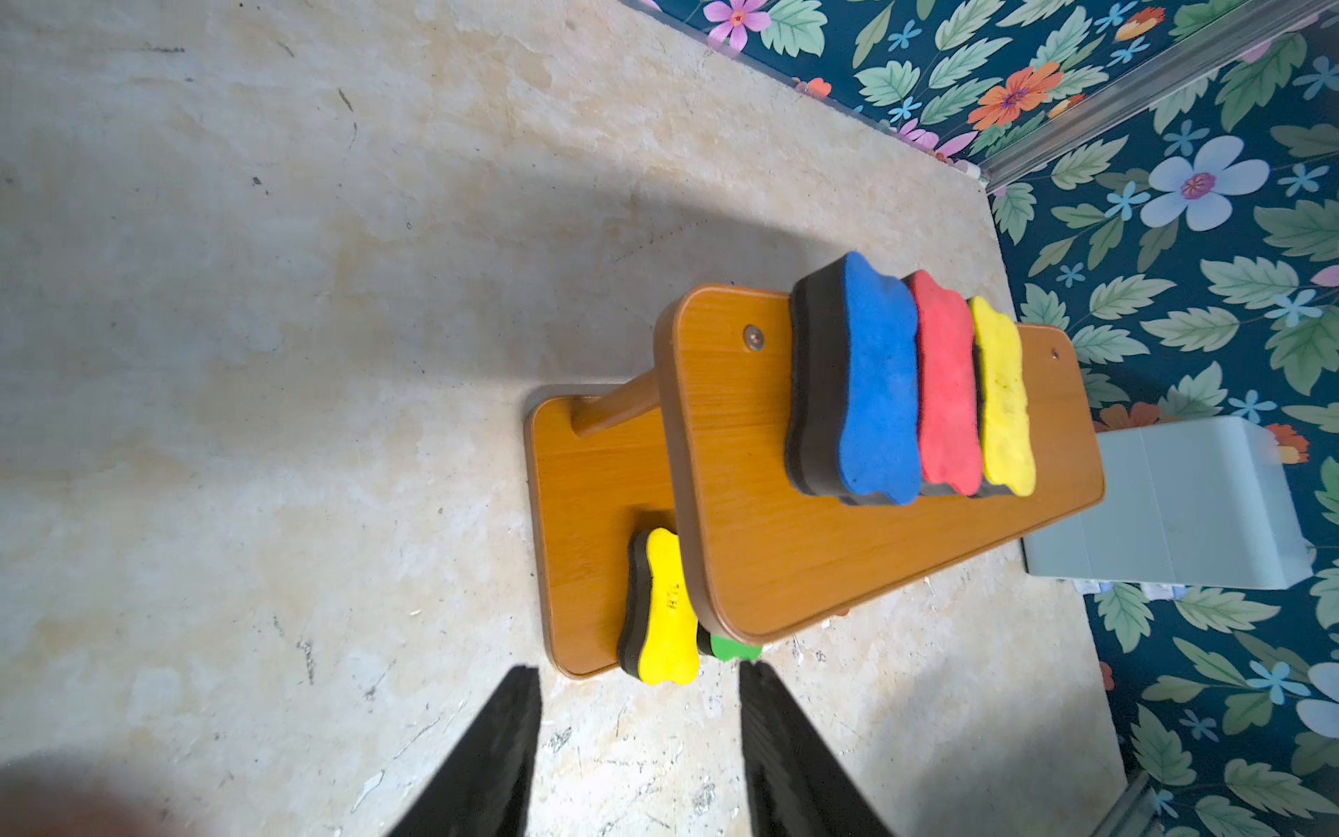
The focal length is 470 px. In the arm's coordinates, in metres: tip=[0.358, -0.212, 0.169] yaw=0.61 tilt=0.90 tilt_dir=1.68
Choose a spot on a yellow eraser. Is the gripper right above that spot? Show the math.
Yellow eraser: at (1006, 434)
Spot straight below the gripper: (480, 619)
Gap right in the image ≈ 0.149 m
Gap up in the image ≈ 0.067 m
Image right, in the arm's axes = (cos(yaw), sin(yaw)) = (cos(0.61), sin(0.61)) = (0.820, 0.573)
Image up, in the arm's axes = (-sin(yaw), cos(yaw)) = (-0.573, 0.820)
Move = gap right × image right + gap up × image up = 0.149 × (0.820, 0.573) + 0.067 × (-0.573, 0.820) = (0.084, 0.140) m
New position = tip + move = (0.358, -0.212) + (0.084, 0.140) = (0.442, -0.072) m
Length of the move = √(0.084² + 0.140²) = 0.163 m
Lined up (within 0.02 m)? 0.163 ≥ 0.02, so no
